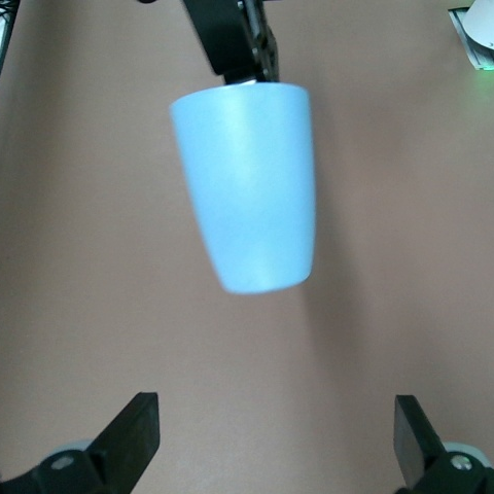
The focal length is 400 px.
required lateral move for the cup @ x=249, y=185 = left
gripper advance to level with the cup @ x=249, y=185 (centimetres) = 12
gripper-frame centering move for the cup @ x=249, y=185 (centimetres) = left 3 / up 10
